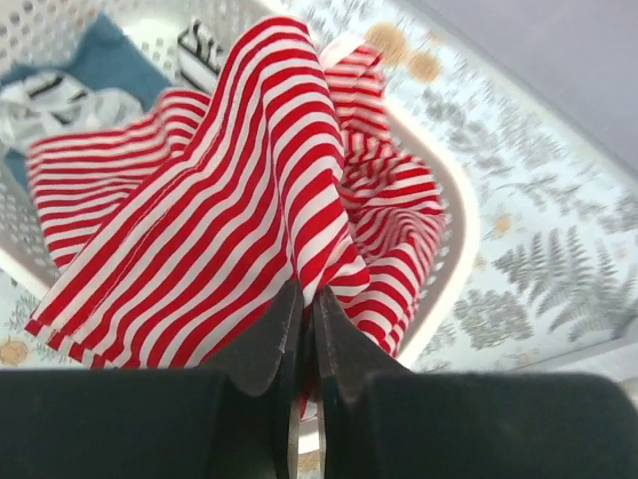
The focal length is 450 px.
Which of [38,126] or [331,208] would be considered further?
[38,126]

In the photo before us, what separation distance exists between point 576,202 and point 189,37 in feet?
1.237

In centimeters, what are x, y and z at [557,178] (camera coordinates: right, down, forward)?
(22.5, -5.7, 42.3)

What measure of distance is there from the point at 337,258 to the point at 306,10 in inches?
13.23

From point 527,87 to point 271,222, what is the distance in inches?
14.68

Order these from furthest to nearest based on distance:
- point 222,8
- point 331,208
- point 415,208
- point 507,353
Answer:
point 507,353, point 222,8, point 415,208, point 331,208

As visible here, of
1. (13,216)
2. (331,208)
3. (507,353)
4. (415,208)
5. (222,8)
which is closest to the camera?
(331,208)

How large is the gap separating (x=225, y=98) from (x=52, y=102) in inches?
8.36

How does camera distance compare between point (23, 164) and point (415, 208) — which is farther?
point (23, 164)

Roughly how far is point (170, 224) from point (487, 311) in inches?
12.17

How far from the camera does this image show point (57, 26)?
321 mm

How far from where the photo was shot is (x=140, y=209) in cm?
18.6

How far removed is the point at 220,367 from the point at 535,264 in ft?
1.295

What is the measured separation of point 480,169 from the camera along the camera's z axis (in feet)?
1.348

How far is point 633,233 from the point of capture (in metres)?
0.430

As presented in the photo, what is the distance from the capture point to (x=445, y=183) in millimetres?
318

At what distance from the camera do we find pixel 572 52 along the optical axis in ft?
1.251

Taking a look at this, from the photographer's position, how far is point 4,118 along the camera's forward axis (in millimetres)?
315

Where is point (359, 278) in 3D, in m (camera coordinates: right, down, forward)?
(0.013, 0.013, 0.146)

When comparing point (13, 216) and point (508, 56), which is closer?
point (13, 216)

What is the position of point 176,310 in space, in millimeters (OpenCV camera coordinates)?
(-56, 28, 174)

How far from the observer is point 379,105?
0.210 m

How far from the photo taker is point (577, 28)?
36.1cm
